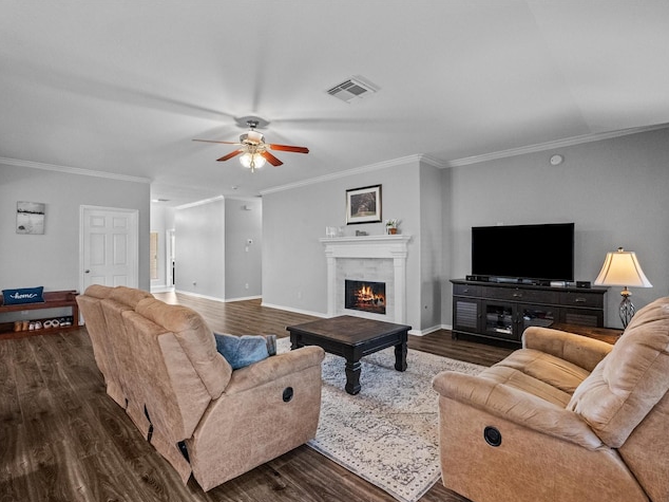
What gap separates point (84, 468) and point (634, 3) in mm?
4027

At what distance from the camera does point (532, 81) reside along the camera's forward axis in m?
2.99

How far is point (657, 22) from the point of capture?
6.69 ft

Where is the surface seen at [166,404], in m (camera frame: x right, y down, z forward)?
(-0.90, 0.82, 1.89)

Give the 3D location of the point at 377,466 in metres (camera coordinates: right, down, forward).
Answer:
(0.25, 1.27, 2.10)

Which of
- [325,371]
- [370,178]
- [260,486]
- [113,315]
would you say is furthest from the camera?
[370,178]

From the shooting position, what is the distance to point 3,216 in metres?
5.40

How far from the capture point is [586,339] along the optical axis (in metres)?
2.54

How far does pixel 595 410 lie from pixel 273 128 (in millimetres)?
3803

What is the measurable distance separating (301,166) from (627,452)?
5.34m

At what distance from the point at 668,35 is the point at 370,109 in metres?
2.18

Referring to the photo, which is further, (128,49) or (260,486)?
(128,49)

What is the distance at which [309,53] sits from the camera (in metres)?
2.55

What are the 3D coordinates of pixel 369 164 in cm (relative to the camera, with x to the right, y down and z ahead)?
(58, -141, 579)

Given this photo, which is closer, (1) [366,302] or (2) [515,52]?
(2) [515,52]

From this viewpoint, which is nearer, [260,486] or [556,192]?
[260,486]

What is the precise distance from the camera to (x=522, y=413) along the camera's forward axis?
1.51 metres

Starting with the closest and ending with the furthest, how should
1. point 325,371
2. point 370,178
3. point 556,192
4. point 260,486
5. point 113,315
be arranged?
1. point 260,486
2. point 113,315
3. point 325,371
4. point 556,192
5. point 370,178

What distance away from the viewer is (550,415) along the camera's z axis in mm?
1456

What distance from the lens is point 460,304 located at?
4.96 metres

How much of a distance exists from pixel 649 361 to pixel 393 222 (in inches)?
171

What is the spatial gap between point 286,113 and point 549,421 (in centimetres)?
335

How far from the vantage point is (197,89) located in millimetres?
3096
